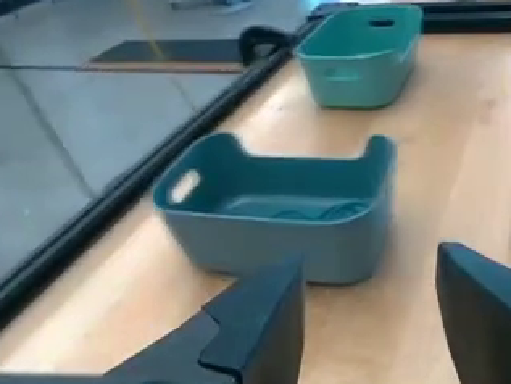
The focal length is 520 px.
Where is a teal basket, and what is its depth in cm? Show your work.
Position in the image: (361, 60)
Edge pixels: (299, 56), (415, 56)
Size in the image = 415 - 299 = 116 px
Physical size ≈ 11.9 cm
Distance from the camera = focal length × physical size / size in the image = 520 × 11.9 / 116 = 53.3 cm
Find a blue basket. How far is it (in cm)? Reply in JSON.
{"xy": [258, 233], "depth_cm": 30.6}
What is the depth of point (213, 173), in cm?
39.9
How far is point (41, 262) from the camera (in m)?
0.373
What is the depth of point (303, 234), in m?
0.296
